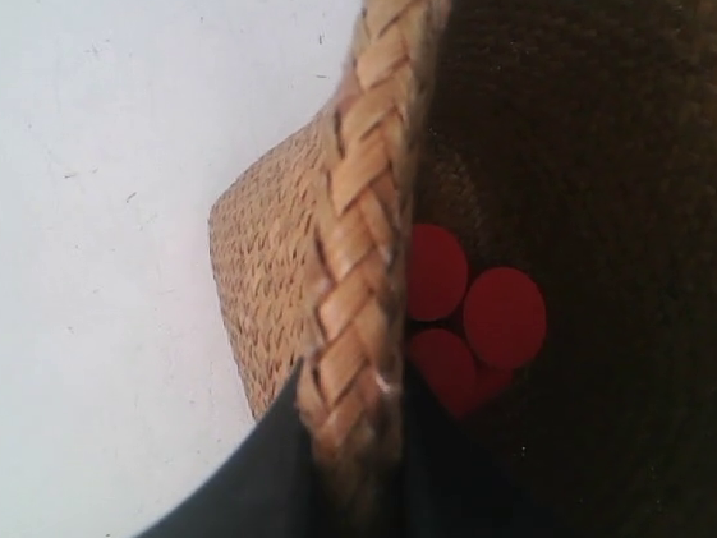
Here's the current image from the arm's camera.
Would point 240,460 be farther from the viewpoint than point 444,345?
1: Yes 2: No
2
Give me the range from the camera to point 177,234.
1: 308 millimetres 2: 461 millimetres
1
Looking at this photo, what's the depth of point 520,82?
1: 156 millimetres 2: 82 millimetres 3: 298 millimetres
3
From the viewpoint of this shot, is point 45,68 under 200 millimetres away?
1: No 2: Yes
1
How long would a straight line from point 45,68 to point 64,14 be? (in mm)
28 millimetres
Estimate the distance between the camera and point 31,76.
1: 284 millimetres 2: 864 millimetres 3: 495 millimetres
1
At what distance from the camera does point 64,14 appear?
1: 418 millimetres 2: 291 millimetres 3: 142 millimetres 4: 203 millimetres
2
